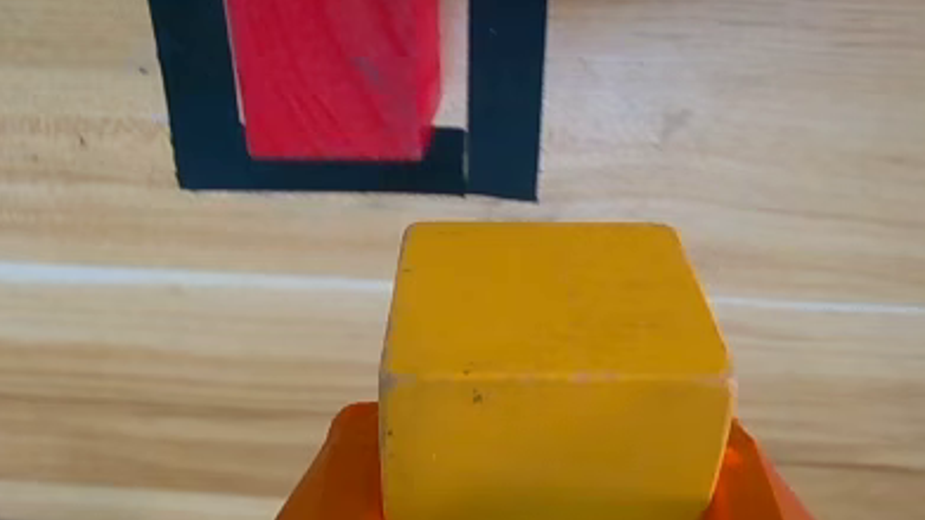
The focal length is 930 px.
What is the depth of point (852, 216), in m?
0.254
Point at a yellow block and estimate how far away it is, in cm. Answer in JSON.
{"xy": [557, 388], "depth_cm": 10.2}
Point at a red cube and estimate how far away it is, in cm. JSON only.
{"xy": [332, 17], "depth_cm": 19.1}
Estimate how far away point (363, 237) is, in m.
0.269
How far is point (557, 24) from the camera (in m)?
0.230
